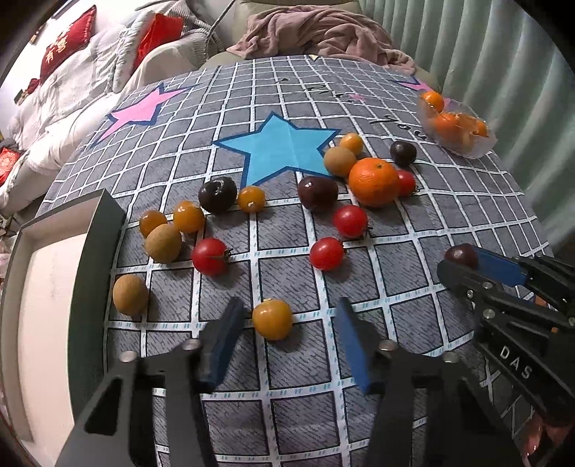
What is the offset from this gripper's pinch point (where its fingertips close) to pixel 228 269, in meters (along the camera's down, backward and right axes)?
(-0.020, -0.006, -0.039)

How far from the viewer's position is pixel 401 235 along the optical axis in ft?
0.493

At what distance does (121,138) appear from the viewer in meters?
0.234

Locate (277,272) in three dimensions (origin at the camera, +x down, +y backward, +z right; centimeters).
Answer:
(1.7, -13.6, -0.8)

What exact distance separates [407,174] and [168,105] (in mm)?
367

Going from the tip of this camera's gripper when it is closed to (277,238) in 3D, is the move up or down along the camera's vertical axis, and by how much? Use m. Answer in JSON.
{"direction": "up", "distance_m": 0.040}

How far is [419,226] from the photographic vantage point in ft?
0.504

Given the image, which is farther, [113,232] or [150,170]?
[150,170]

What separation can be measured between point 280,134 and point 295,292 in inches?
6.50

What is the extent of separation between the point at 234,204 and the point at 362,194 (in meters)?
0.095

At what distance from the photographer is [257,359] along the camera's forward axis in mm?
111

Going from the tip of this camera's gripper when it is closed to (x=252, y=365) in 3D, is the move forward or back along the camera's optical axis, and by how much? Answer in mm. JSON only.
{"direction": "back", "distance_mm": 22}

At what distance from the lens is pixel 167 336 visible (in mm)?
115

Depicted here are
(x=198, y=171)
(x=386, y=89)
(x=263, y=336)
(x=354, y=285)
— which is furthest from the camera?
(x=386, y=89)

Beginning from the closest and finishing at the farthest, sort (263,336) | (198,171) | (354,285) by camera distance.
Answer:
(263,336) < (354,285) < (198,171)

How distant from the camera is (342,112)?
0.237 m

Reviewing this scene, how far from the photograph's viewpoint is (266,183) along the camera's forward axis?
17.4 cm

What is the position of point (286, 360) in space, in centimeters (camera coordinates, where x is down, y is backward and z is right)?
(6.4, -11.2, -0.2)

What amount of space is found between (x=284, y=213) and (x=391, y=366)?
4.82 inches

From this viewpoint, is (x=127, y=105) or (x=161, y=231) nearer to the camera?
(x=161, y=231)

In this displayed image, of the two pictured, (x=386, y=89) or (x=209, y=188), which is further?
(x=386, y=89)

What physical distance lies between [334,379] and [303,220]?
0.347ft

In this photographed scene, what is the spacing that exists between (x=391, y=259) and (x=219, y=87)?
373mm

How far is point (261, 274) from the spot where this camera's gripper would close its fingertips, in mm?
25

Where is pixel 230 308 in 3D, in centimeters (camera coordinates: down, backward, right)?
(3.1, -10.4, -3.0)

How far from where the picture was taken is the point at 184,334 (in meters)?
0.116

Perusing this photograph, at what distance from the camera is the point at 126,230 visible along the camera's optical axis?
6.03 inches
